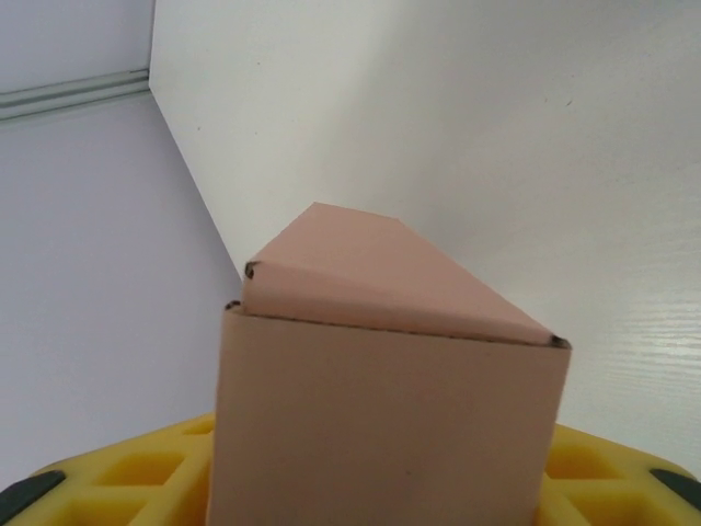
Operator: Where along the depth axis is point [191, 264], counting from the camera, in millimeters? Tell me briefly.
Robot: Looks like 717 mm.
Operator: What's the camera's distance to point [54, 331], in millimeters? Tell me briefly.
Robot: Estimated at 607 mm.
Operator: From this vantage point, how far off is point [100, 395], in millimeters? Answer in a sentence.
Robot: The camera is 620 mm from point [100, 395].
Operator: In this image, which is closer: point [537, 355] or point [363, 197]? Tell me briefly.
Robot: Point [537, 355], by the look of it.
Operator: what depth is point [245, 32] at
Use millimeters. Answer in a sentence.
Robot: I'd estimate 394 mm.
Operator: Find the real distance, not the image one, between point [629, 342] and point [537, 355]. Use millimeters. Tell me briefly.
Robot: About 199 mm apart.
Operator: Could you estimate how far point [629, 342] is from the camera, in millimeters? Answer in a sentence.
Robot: Its depth is about 212 mm.
